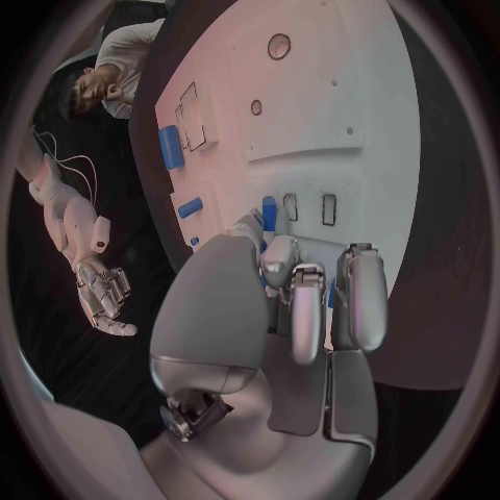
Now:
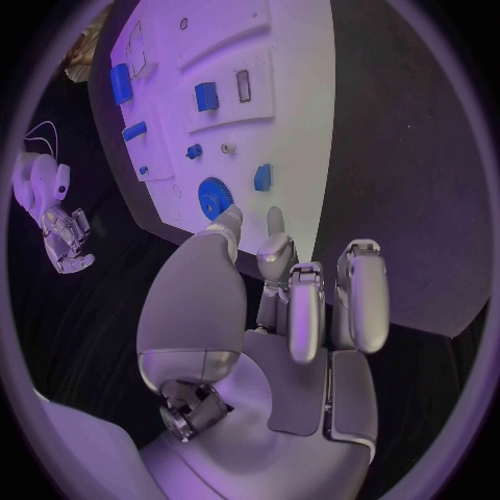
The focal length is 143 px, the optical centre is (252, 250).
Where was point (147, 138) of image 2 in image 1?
[202, 215]
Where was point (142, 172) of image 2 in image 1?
[192, 244]
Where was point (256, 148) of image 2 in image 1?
[329, 264]
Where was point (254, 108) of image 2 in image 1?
[338, 234]
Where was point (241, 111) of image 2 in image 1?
[322, 232]
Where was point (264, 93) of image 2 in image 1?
[349, 221]
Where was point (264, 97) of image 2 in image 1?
[349, 226]
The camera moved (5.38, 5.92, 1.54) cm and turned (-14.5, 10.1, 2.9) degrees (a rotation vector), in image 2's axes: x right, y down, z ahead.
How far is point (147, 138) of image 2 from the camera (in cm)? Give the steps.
In image 1: (202, 215)
Lens distortion: too large to triangulate
Depth by eye: about 17.4 cm
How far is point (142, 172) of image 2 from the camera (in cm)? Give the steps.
In image 1: (192, 244)
Lens distortion: too large to triangulate
Depth by eye: about 21.6 cm
